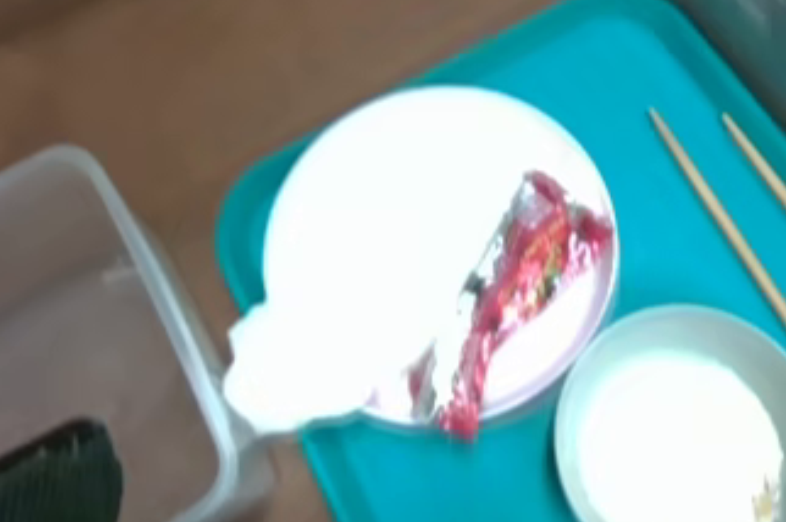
In this image, how far are the gripper's fingertips from the bowl at column 689, row 330?
a: 0.56m
b: 0.30m
Answer:
b
Tell me how far into the scene the wrapper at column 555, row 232 sits, measured from the camera.
a: 0.24m
b: 0.68m
c: 0.41m
d: 1.14m
Answer:
c
Side of the wrapper with respect to the end effector: left or right?
a: left
b: right
Answer:
b
